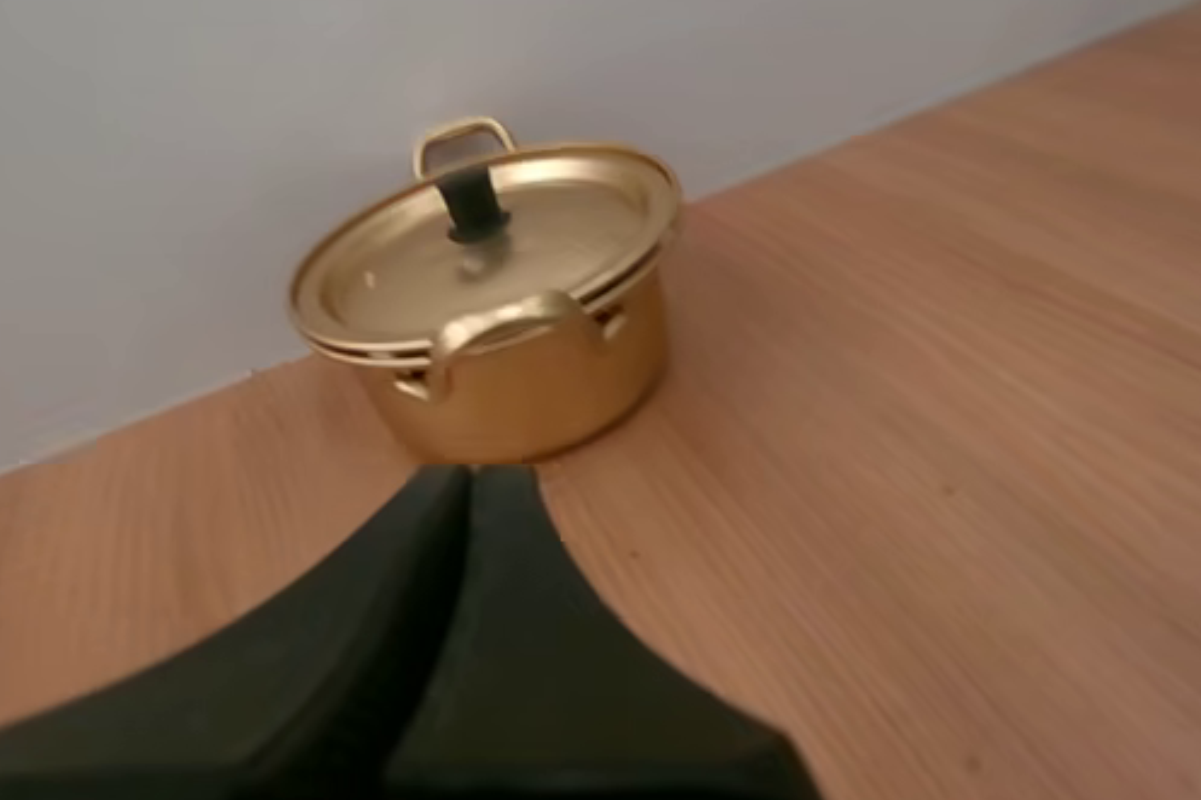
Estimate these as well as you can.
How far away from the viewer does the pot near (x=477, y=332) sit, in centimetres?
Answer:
Approx. 30.1 centimetres.
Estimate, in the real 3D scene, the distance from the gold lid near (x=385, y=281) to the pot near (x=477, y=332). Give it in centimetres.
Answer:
Approx. 10.0 centimetres.
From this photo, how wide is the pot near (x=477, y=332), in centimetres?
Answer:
Approx. 16.3 centimetres.
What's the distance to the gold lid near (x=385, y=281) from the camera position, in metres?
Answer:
Approx. 0.388 metres.
